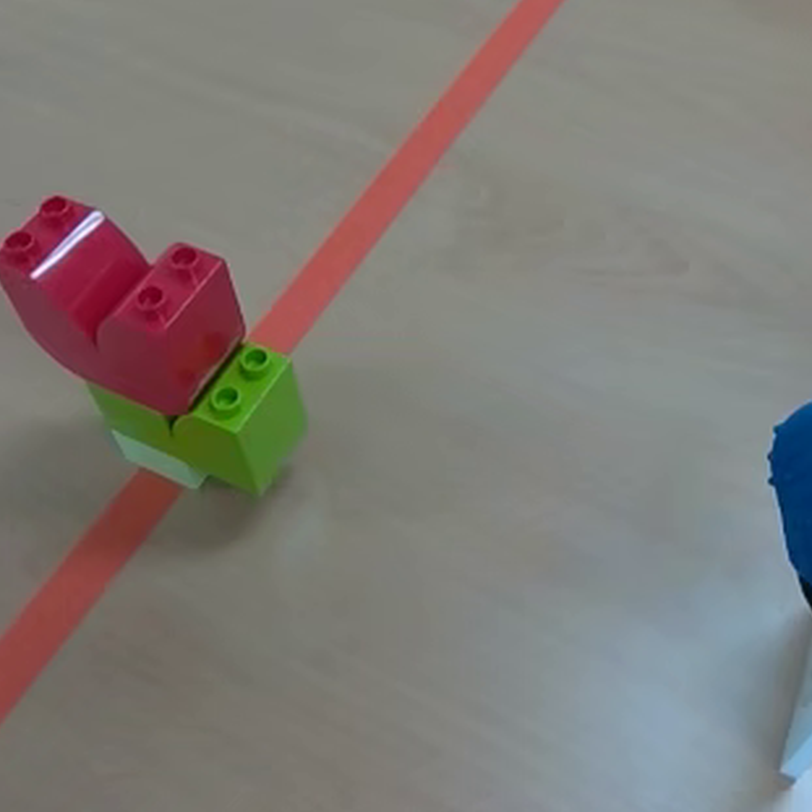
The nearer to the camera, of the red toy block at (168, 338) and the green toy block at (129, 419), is the red toy block.
